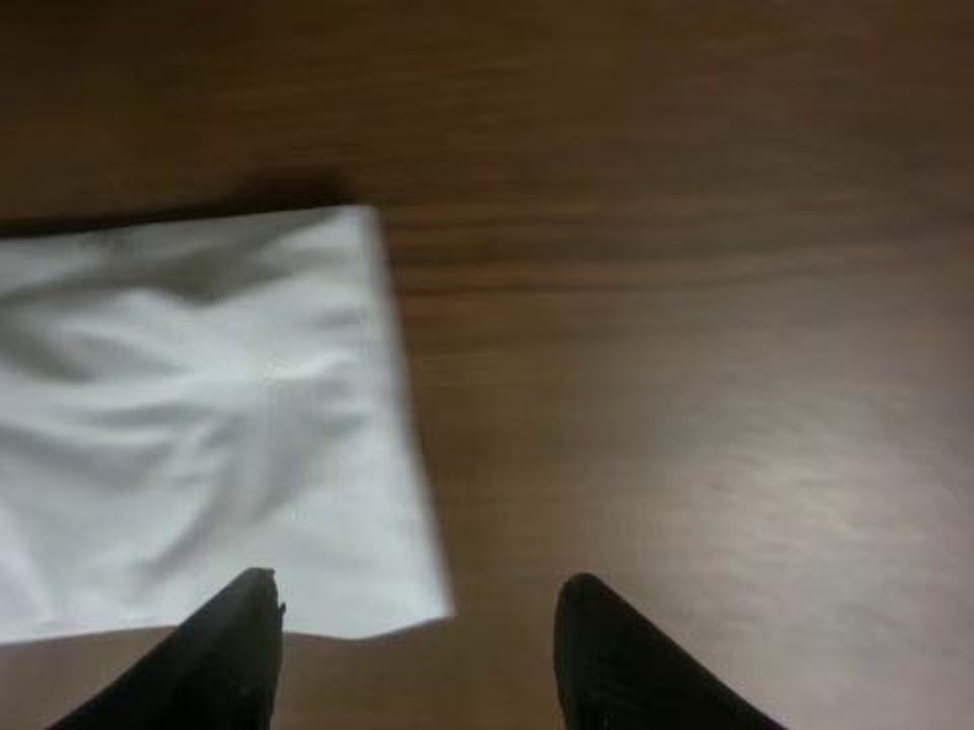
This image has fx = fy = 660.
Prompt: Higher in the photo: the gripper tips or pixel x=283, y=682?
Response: The gripper tips.

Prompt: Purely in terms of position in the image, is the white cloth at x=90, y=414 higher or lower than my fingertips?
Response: Higher.

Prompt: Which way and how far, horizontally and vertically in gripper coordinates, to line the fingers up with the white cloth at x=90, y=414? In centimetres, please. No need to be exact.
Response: 12 cm to the left / 4 cm down.

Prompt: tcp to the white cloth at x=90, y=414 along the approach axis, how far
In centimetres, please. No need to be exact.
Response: Approx. 13 cm.

